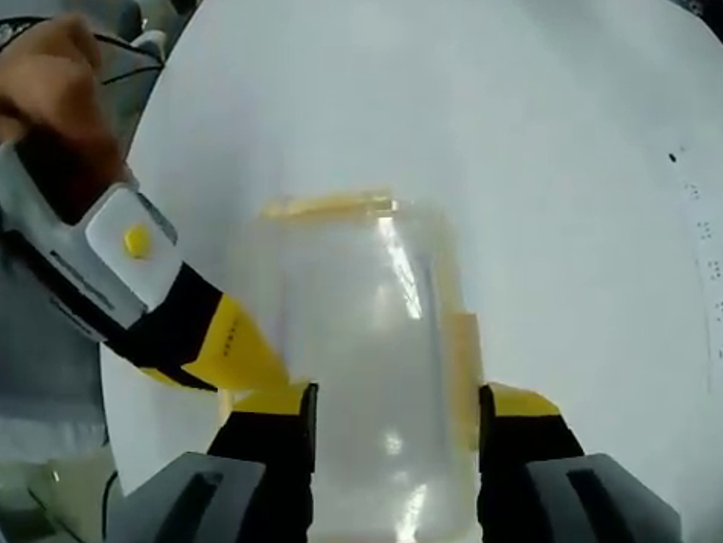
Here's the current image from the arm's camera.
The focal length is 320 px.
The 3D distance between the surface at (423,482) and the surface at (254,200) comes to 0.24 m.
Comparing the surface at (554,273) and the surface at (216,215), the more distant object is the surface at (216,215).
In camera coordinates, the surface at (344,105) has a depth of 0.25 m.
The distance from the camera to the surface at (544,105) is 0.23 m.
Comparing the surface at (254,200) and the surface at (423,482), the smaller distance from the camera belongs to the surface at (423,482).
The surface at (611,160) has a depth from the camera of 0.21 m.
